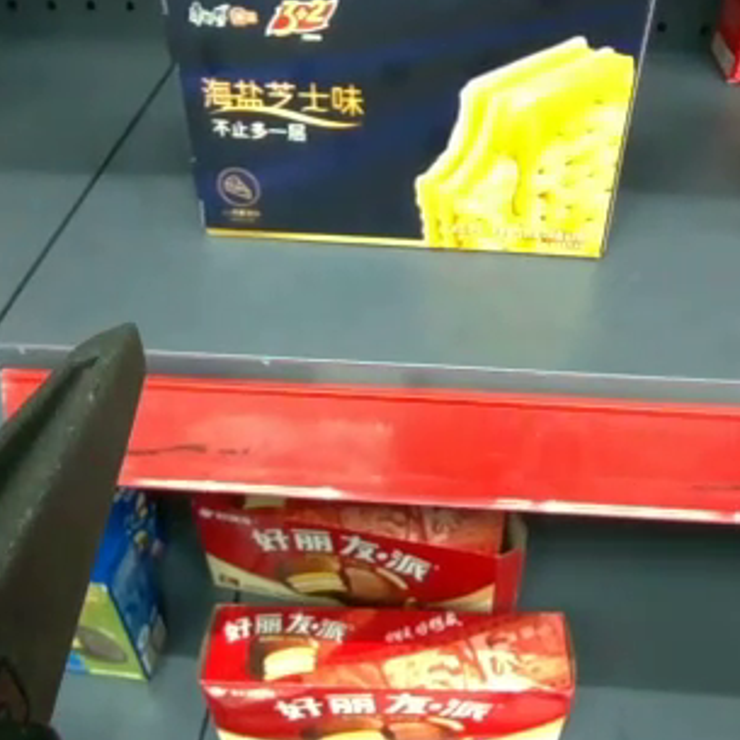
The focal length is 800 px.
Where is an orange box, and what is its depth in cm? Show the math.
Position in the image: (333, 682)
Opposite edges: (201, 680), (573, 689)
Apparent span = √((573 − 201)² + (689 − 680)²) = 372 px
Real span ≈ 23.8 cm
Distance from the camera = focal length × real span ÷ apparent span = 800 × 23.8 ÷ 372 = 51.2 cm
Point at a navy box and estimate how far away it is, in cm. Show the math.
Position in the image: (408, 71)
Opposite edges: (183, 94), (632, 101)
Apparent span = √((632 − 183)² + (101 − 94)²) = 449 px
Real span ≈ 15.9 cm
Distance from the camera = focal length × real span ÷ apparent span = 800 × 15.9 ÷ 449 = 28.3 cm
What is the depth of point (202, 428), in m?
0.276
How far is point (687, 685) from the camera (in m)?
0.620
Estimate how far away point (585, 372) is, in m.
0.275
